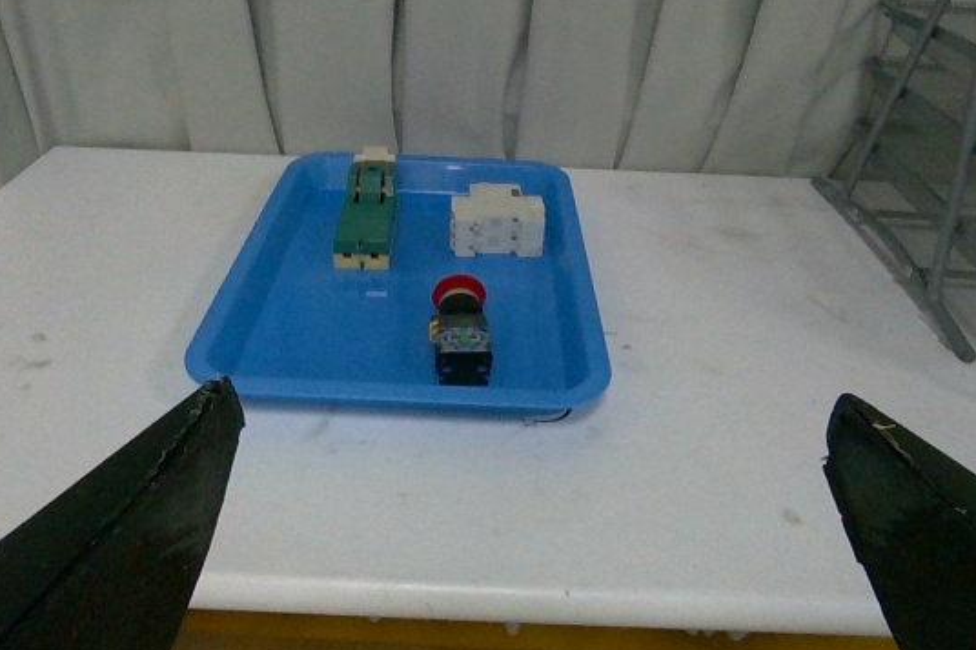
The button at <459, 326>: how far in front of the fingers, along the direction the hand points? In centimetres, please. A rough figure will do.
~30 cm
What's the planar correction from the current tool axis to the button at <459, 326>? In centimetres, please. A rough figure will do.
Left: 1 cm and down: 22 cm
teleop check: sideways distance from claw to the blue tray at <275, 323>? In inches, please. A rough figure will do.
Left: 5 in
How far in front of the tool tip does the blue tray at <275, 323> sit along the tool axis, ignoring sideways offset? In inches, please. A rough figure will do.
~14 in
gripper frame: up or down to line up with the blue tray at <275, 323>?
Down
